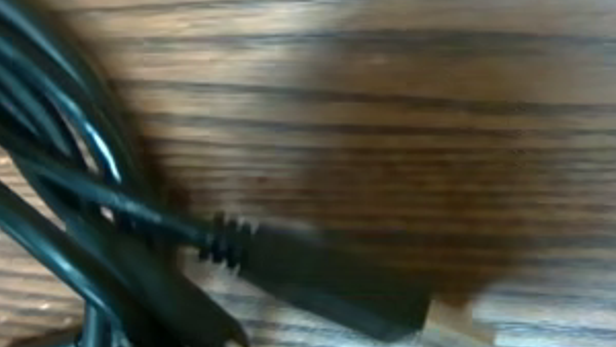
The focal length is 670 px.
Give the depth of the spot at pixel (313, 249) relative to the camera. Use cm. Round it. 12
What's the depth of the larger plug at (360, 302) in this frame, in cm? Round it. 12
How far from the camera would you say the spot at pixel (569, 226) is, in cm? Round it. 11
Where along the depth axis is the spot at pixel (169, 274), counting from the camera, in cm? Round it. 12
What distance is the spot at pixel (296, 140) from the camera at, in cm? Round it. 12
